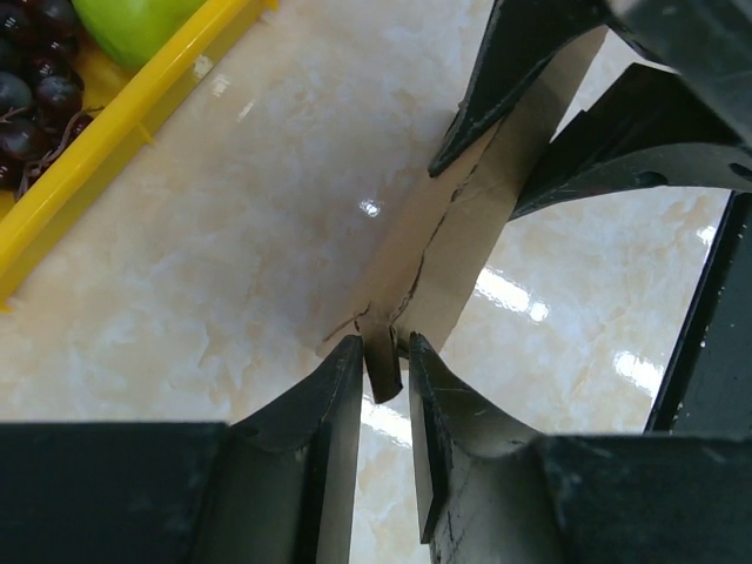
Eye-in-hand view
Q: Where would you grab the yellow tray located at (142, 100), its left or right side, to pull it out toward the nearest side edge of the image?
A: Left
Q: To drag the green apple located at (132, 29) away from the centre of the photo, which way should it be pulled, left or right?
A: Left
